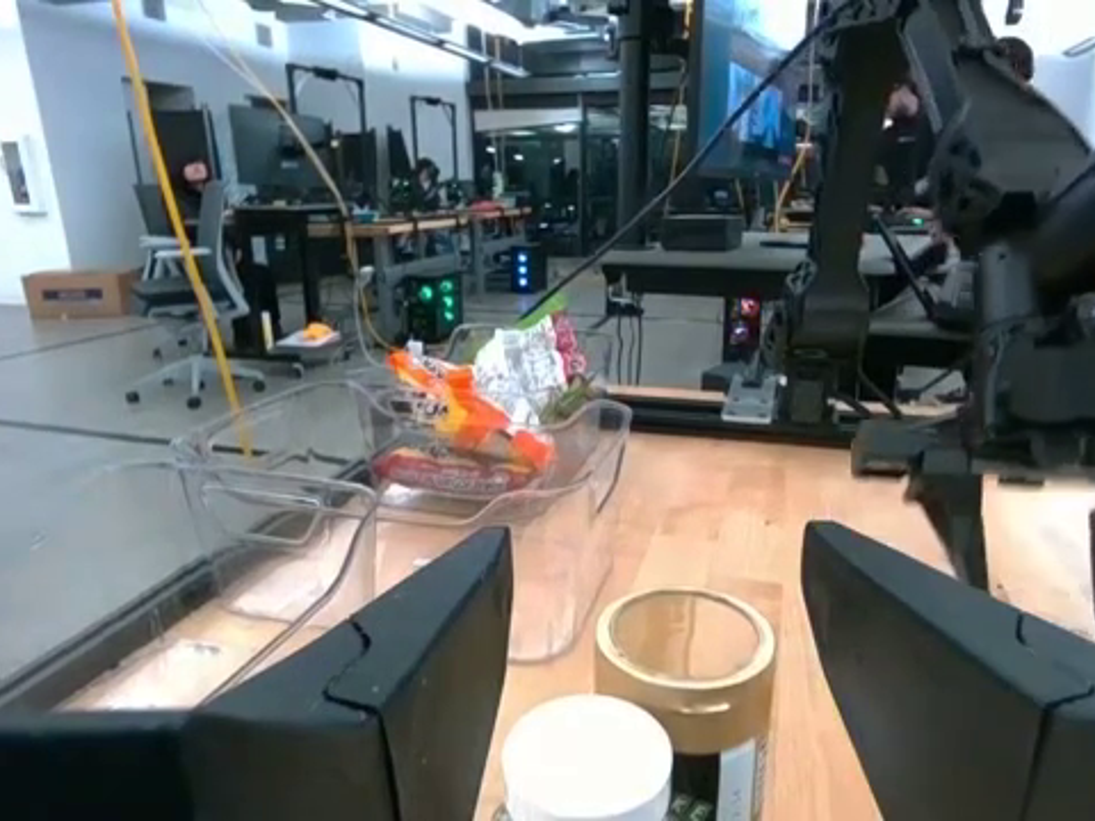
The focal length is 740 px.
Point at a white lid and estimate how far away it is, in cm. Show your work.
Pixel: (585, 751)
Edges: (503, 758), (671, 758)
Size in pixels = 671 - 503 = 168 px
Actual size ≈ 4.3 cm
Distance = focal length × actual size / size in pixels = 740 × 4.3 / 168 = 18.9 cm
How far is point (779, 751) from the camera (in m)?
0.340
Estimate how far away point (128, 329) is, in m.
5.259
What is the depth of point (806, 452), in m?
0.712
